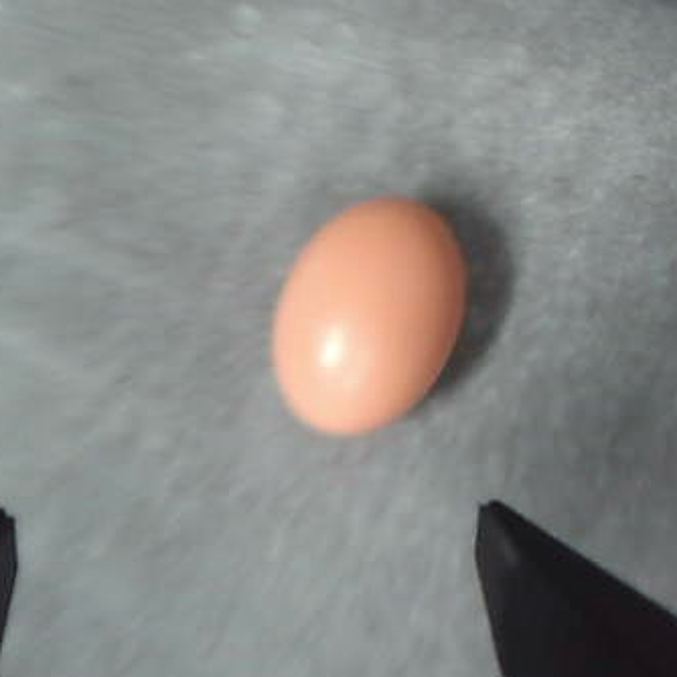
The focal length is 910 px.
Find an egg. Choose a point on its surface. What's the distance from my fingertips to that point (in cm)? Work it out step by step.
Where the fingertips would meet: at (252, 534), depth ≈ 12.3 cm
Egg: at (367, 315), depth ≈ 20.8 cm
Ahead = object depth - fingertip depth = 20.8 - 12.3 = 8.5 cm
Right of the fingertips ≈ 2.7 cm
Down from the fingertips ≈ -3.0 cm
Total distance = √(ahead² + right² + down²) = √(8.5² + 2.7² + (-3.0)²) = 9.4 cm
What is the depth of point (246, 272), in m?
0.262
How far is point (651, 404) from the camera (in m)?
0.215
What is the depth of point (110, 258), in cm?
28.0
